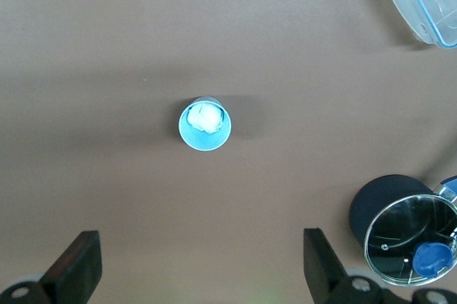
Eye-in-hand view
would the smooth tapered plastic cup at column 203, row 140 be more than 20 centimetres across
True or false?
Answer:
false
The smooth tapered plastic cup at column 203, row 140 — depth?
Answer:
about 55.4 centimetres
